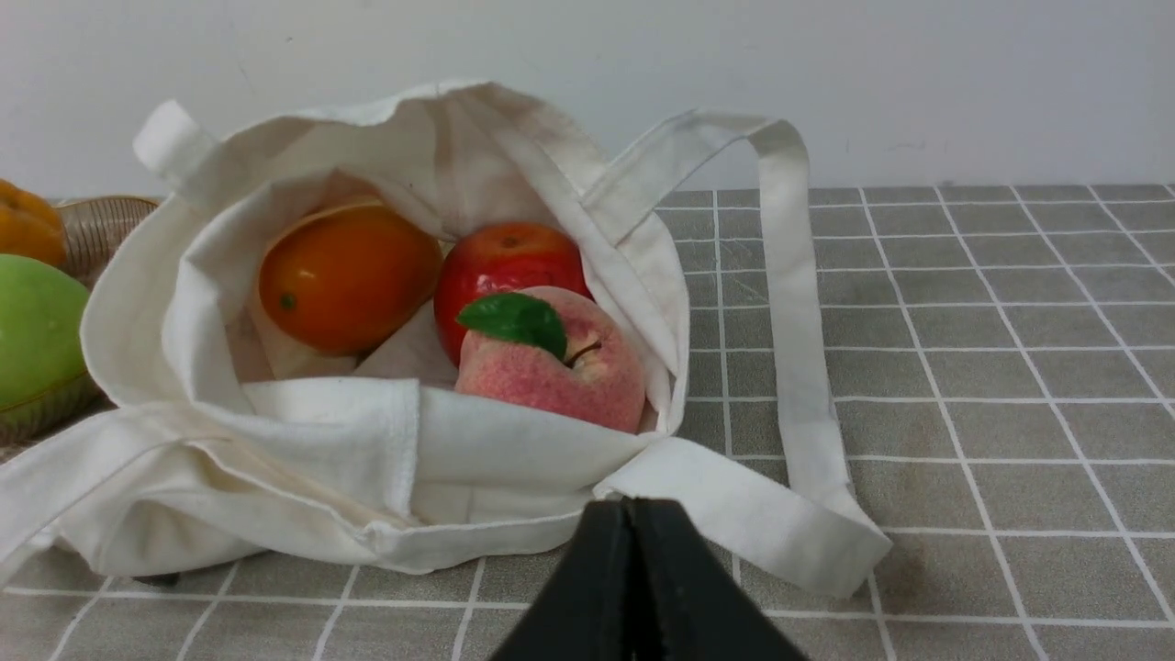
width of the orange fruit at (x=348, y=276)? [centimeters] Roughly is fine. 7 cm
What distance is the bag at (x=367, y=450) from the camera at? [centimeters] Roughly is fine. 25 cm
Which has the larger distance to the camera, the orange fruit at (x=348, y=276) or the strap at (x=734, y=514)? The orange fruit
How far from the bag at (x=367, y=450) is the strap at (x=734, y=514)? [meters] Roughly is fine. 0.11 m
